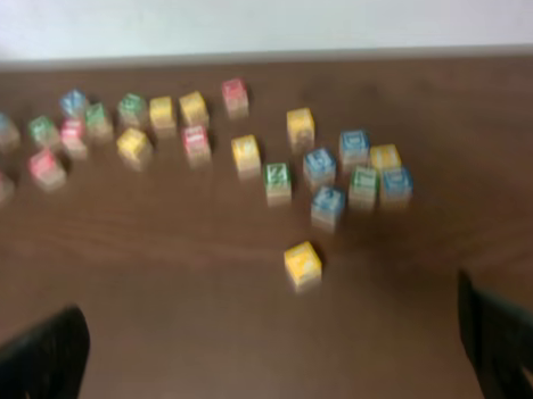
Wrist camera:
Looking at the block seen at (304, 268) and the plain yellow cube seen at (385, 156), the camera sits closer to the block.
